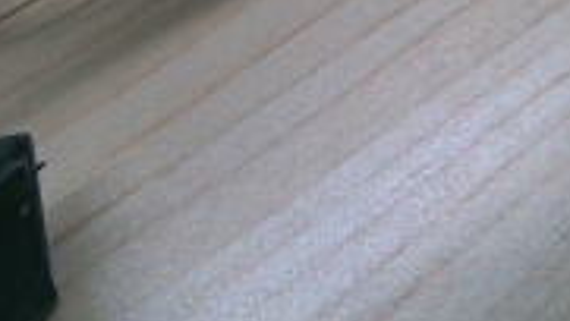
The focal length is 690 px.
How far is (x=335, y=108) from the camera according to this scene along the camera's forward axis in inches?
4.32

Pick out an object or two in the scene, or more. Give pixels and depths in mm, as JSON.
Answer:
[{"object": "wooden table", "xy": [458, 133], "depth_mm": 107}]

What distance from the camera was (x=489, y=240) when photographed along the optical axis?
100mm

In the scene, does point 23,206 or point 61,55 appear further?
point 61,55

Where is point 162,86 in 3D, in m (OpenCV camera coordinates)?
(-0.020, -0.012, 0.113)

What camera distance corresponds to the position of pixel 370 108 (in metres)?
0.110

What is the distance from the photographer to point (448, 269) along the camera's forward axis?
99 millimetres

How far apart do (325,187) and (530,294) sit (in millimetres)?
33

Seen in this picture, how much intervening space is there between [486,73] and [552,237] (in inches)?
1.13

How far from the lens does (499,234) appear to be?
3.97 inches

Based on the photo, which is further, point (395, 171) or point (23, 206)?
point (395, 171)

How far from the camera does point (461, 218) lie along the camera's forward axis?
0.102m

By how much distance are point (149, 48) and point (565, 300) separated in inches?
2.99

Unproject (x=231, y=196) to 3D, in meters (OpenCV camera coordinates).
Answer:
(-0.008, 0.005, 0.105)

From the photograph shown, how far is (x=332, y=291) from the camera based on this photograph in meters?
0.099

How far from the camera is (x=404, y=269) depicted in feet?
0.326
